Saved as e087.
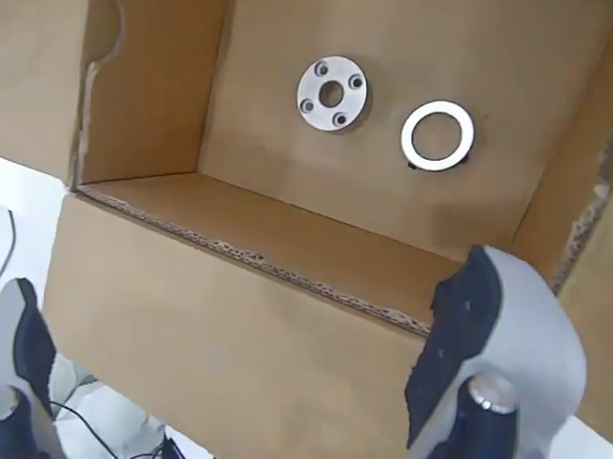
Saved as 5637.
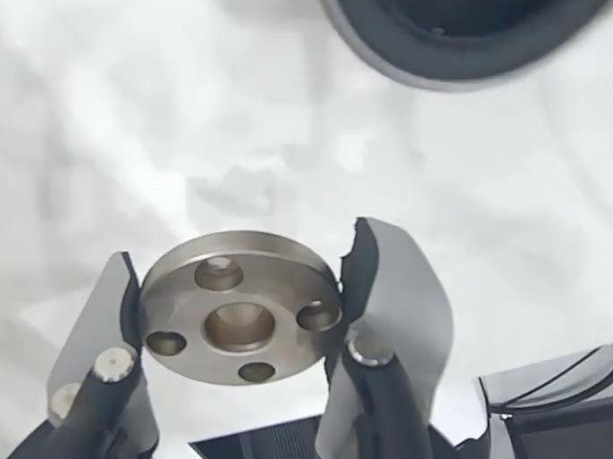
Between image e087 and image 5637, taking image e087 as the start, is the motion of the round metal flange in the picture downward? Yes.
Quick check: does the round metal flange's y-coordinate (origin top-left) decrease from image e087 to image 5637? No.
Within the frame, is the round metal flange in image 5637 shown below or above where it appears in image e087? Below.
